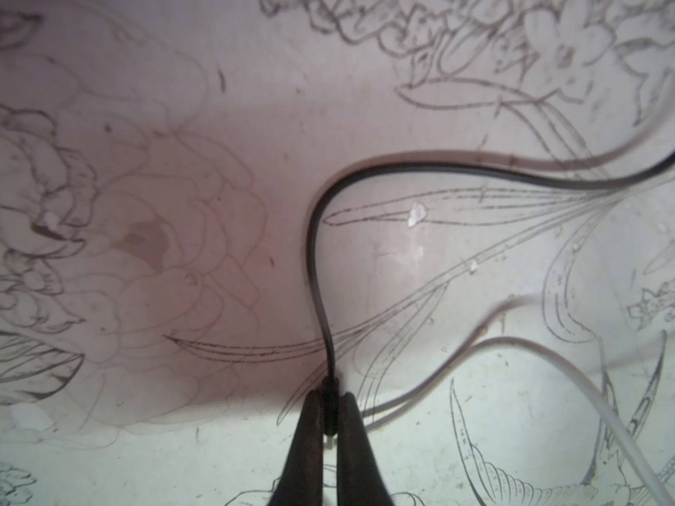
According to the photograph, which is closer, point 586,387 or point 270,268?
point 270,268

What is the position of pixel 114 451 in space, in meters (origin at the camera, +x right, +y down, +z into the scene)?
(-0.077, 0.064, 0.097)

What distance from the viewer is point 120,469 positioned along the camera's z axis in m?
0.10

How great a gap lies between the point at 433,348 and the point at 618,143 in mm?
73

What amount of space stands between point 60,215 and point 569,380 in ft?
0.55

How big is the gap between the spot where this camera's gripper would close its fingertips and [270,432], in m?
0.03

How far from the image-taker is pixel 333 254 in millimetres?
77

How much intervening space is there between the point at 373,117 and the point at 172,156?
46mm

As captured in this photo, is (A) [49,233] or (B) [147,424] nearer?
(A) [49,233]

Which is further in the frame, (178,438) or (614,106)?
(178,438)

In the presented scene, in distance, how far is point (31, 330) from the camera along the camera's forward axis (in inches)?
2.95

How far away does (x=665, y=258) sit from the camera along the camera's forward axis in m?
0.09

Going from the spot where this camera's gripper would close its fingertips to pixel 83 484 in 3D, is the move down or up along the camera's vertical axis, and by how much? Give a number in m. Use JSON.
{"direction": "down", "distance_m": 0.030}

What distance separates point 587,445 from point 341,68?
0.18 meters

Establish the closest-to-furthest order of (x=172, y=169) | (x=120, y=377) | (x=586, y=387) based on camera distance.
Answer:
(x=172, y=169) → (x=120, y=377) → (x=586, y=387)

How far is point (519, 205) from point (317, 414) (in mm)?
78

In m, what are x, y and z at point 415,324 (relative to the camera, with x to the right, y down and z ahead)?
(0.024, 0.021, 0.090)

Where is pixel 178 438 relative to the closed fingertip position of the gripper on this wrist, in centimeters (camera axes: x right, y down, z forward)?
(-5.3, 1.1, 0.2)

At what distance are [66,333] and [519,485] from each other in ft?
0.62

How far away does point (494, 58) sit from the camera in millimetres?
63

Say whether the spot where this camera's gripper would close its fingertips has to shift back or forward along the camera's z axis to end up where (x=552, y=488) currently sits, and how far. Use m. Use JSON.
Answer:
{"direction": "forward", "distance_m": 0.046}

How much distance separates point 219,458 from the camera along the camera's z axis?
105mm

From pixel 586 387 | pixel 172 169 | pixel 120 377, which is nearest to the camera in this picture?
pixel 172 169

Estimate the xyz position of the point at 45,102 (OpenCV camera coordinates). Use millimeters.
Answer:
(-59, -28, 55)

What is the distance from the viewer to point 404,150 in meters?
0.07

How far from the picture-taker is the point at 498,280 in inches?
3.44

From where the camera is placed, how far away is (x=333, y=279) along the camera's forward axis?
0.08 metres
